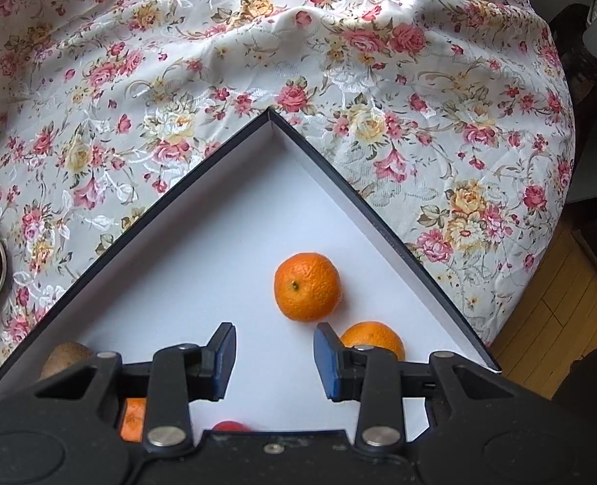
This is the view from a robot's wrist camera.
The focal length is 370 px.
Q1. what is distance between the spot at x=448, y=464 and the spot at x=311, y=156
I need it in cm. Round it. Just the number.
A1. 19

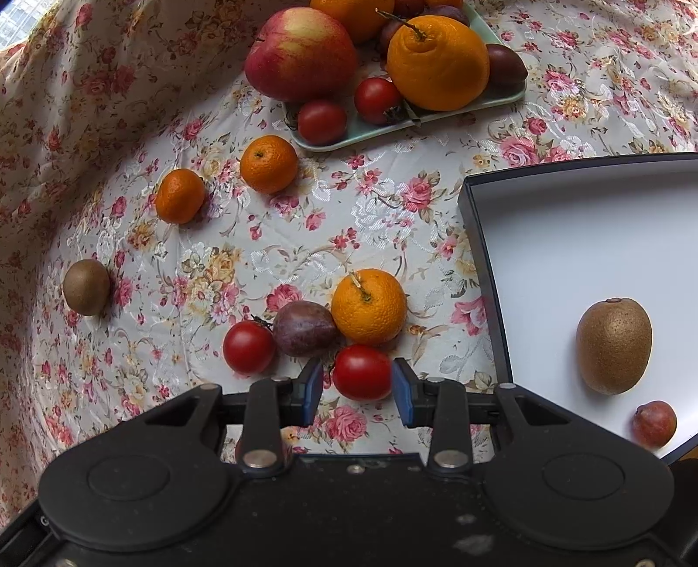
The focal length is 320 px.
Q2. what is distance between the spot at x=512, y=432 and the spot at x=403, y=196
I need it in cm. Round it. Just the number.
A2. 17

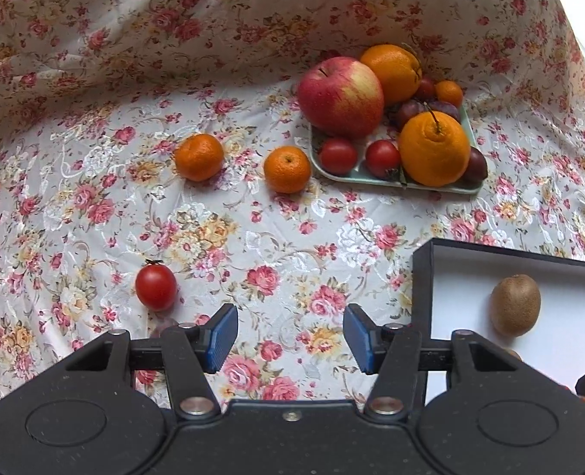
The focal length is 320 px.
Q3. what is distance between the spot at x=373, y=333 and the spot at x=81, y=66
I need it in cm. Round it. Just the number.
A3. 37

